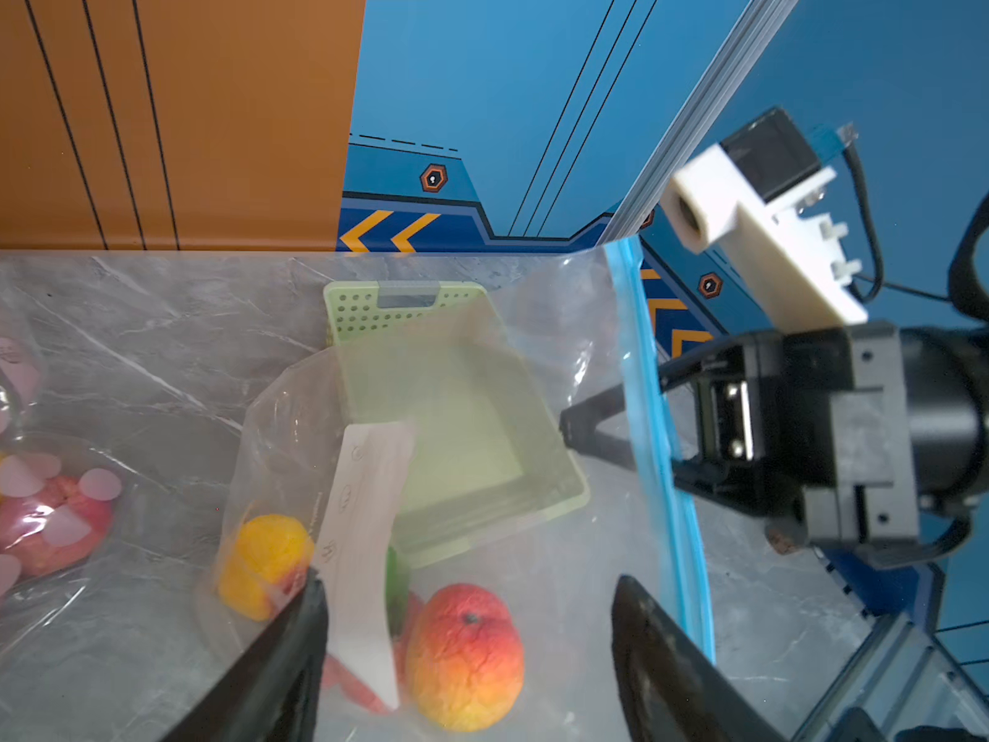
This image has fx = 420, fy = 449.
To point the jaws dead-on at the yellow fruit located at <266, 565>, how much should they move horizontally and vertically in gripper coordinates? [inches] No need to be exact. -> Left: 6 in, then down: 7 in.
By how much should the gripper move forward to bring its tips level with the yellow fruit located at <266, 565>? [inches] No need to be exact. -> 6 in.
